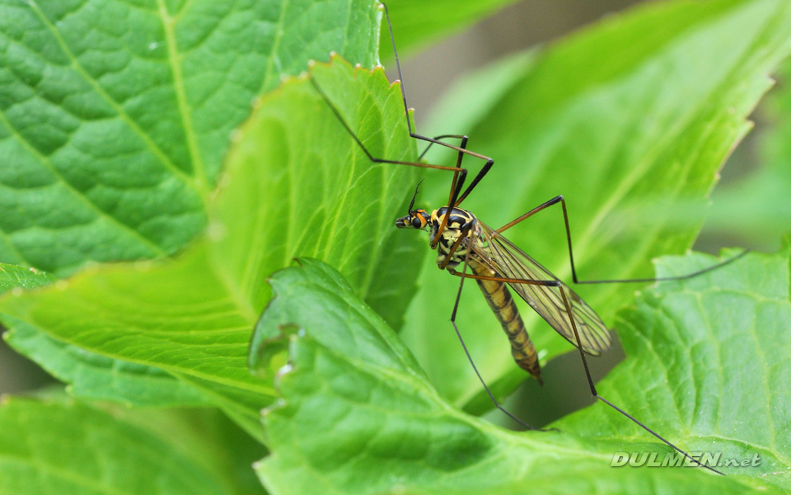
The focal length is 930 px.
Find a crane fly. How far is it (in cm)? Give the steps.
Position in the image: (514, 274)
Edge pixels: (415, 193), (596, 355)
Size in the image = sqrt((596 - 415)^2 + (355 - 193)^2) = 243 px
Physical size: about 2.0 cm
Depth = focal length * physical size / size in the image = 930 * 2.0 / 243 = 7.7 cm
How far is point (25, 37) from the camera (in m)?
0.06
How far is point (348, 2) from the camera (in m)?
0.06
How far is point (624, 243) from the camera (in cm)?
7.8
